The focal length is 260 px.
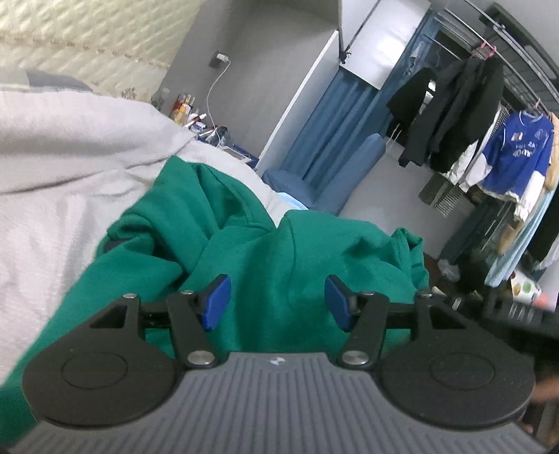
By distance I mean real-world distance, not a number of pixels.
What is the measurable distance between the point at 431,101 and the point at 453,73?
0.798 ft

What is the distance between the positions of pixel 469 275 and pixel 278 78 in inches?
77.95

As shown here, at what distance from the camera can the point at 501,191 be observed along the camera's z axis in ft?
3.78

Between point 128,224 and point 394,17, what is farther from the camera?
point 394,17

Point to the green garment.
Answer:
(266, 251)

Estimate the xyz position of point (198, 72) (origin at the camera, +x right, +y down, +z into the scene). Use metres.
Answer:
(-0.421, -0.767, 1.162)

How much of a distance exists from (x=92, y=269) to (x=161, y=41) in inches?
37.95

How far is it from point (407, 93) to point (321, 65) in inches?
28.55

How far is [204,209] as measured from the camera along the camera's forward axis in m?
0.29

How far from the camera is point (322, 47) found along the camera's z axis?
3.747 ft

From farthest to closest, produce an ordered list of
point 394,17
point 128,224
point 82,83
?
point 394,17
point 82,83
point 128,224

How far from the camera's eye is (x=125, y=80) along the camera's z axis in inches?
28.33

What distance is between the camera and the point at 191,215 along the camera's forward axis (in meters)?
0.27

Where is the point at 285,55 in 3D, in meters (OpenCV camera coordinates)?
(0.027, -0.874, 1.199)

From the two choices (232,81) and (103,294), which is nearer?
(103,294)

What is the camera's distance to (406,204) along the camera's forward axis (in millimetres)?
2163

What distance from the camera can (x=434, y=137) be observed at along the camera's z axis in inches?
44.97

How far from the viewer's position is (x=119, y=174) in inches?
14.67

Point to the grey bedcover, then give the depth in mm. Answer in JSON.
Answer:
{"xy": [63, 182], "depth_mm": 274}
